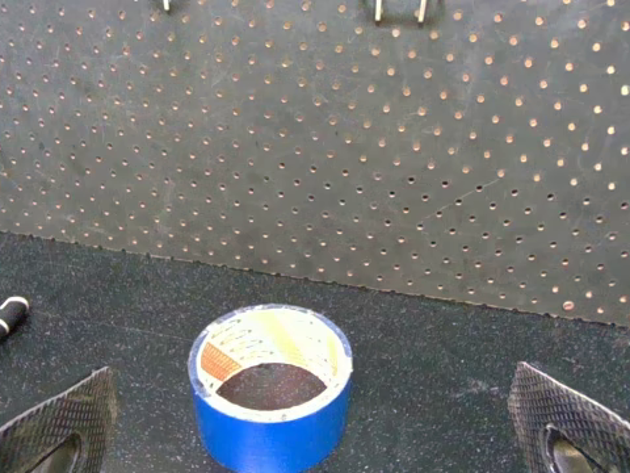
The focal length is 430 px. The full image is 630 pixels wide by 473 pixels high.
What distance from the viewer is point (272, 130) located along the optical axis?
1.106 ft

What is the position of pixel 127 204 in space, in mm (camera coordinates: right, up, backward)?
(-171, 29, -392)

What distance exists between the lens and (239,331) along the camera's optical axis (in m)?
0.277

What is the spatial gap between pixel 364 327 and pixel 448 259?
8.9 cm

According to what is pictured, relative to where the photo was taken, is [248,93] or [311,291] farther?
[311,291]

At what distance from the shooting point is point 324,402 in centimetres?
22.3

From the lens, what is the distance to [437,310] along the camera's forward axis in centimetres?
35.8

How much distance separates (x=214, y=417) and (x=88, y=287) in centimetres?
21.1

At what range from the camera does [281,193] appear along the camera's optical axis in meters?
0.358

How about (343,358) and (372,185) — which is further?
(372,185)

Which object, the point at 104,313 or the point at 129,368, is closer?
the point at 129,368

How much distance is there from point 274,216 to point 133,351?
5.97 inches

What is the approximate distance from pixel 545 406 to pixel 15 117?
450 mm

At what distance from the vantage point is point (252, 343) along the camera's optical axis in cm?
28.8

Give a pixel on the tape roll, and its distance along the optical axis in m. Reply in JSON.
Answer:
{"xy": [273, 386], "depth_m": 0.285}

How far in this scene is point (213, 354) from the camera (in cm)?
26.4

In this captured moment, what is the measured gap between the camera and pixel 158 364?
0.297 metres

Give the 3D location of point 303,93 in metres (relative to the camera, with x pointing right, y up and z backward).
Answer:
(-0.008, 0.106, -0.321)
